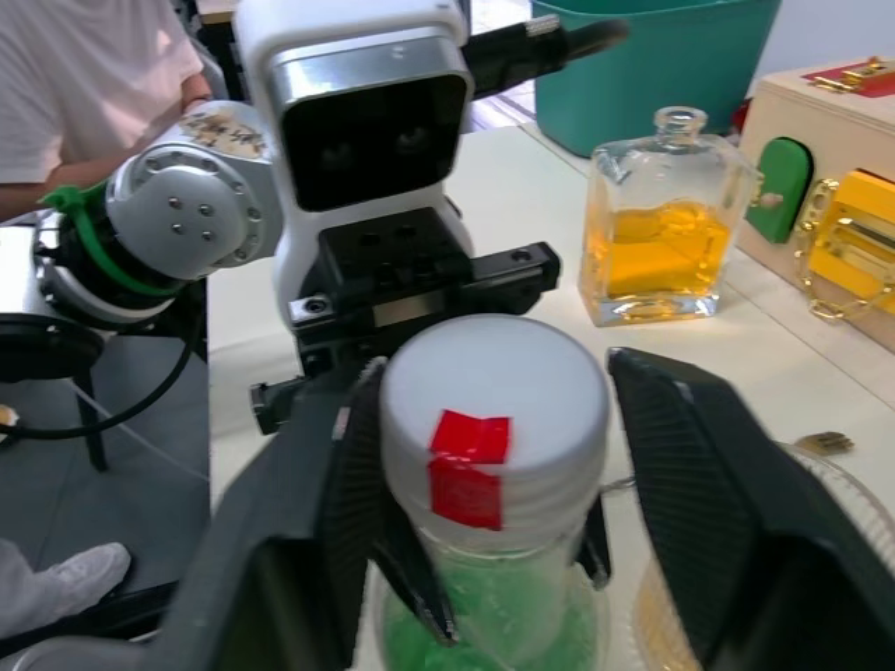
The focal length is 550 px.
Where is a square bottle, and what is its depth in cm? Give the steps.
Location: (662, 224)
Opposite edges: (658, 320), (684, 107)
Apparent size = √((684 - 658)² + (320 - 107)²) = 215 px
Physical size ≈ 14.2 cm
Depth = focal length · physical size / apparent size = 550 · 14.2 / 215 = 36.3 cm
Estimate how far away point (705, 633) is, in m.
0.066
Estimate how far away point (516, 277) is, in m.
0.141
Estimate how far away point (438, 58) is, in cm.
10.4
